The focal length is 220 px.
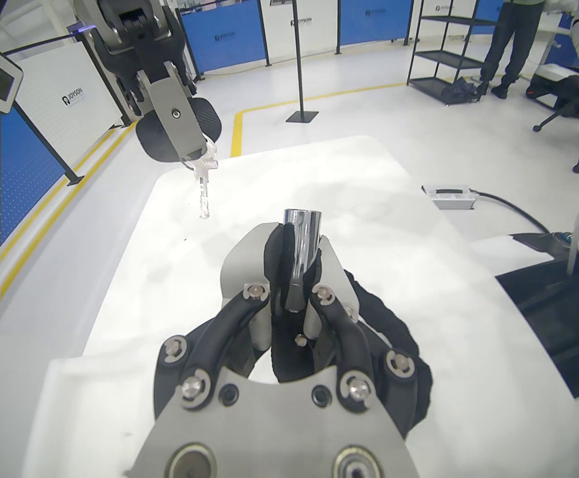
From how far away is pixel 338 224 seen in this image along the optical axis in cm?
38.6

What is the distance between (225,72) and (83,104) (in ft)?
9.80

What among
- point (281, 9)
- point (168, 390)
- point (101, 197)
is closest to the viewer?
point (168, 390)

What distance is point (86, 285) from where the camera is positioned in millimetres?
1202

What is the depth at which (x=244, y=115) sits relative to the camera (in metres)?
2.65

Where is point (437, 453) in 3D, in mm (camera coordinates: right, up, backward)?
(152, -200, -184)

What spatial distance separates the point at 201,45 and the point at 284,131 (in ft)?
11.35

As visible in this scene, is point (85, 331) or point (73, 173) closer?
point (85, 331)

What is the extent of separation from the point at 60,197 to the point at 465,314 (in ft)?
9.66

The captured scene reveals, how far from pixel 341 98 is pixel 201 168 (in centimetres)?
311.9

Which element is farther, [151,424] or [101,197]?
[101,197]

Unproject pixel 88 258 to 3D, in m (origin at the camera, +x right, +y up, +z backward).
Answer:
(-1.229, -0.102, -1.354)

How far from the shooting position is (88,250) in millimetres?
1413

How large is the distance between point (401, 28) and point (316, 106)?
3727 millimetres

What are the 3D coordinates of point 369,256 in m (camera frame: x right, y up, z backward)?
(0.143, -0.021, -0.336)

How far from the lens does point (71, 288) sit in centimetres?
120.9

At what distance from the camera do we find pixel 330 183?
0.46 m

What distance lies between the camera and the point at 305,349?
0.10 metres

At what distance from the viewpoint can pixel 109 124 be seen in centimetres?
279.1

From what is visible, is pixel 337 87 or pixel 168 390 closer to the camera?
pixel 168 390

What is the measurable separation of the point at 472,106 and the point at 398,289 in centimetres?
291.8

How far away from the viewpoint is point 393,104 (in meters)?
2.30

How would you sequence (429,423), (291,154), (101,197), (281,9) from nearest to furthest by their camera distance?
1. (429,423)
2. (291,154)
3. (101,197)
4. (281,9)
